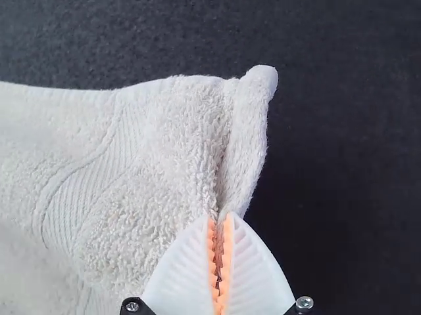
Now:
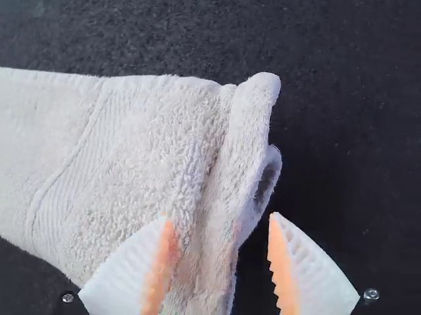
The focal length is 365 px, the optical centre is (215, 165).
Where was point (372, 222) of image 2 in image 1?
out of view
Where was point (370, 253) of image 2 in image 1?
out of view
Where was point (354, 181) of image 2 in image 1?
out of view
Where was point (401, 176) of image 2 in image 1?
out of view
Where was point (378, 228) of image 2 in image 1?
out of view
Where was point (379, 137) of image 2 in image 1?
out of view
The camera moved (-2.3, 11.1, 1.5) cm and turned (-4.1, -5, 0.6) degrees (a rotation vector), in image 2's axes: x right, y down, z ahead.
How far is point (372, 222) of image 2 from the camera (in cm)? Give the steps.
In image 1: out of view, so can't triangulate
Estimated depth ≈ 13.8 cm
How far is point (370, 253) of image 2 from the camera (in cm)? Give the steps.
In image 1: out of view, so can't triangulate
Estimated depth ≈ 13.6 cm
